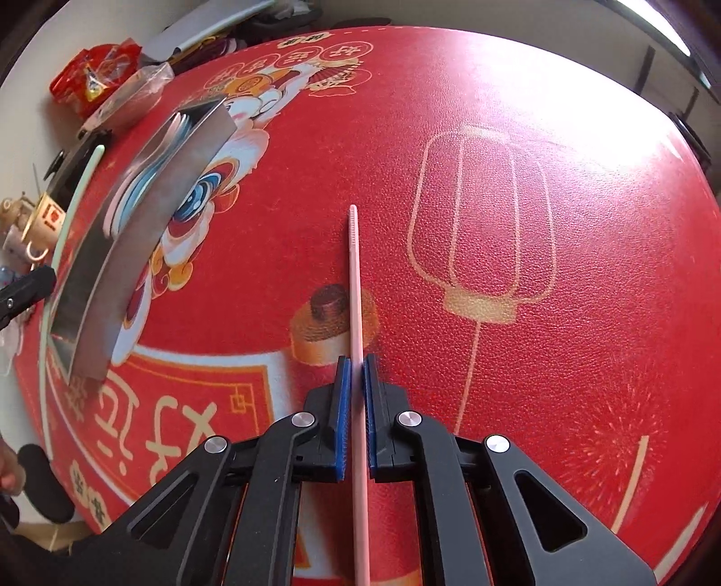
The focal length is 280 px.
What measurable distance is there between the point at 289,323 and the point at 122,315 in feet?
0.515

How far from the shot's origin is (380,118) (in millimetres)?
189

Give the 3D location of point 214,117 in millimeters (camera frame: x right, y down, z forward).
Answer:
(-127, -163, 188)

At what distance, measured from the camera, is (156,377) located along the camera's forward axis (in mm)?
147

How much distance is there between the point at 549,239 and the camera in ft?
0.437

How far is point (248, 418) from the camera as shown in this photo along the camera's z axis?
5.11 inches

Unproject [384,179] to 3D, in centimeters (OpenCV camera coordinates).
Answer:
(1.8, -7.6, 16.5)

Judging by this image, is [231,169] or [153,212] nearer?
[153,212]

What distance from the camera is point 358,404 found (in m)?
0.119

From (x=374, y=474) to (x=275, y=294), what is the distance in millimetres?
111

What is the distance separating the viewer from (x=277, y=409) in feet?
0.424

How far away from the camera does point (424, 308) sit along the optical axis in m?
0.134

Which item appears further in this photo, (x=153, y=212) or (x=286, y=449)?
(x=153, y=212)

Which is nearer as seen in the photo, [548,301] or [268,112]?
[548,301]

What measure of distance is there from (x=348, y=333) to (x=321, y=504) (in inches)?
3.52

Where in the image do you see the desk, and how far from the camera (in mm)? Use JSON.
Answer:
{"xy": [563, 361], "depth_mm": 111}

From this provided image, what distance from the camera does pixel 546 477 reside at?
0.162 ft

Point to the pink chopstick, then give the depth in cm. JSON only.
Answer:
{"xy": [354, 280], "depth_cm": 14.2}

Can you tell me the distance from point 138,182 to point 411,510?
33.2 centimetres
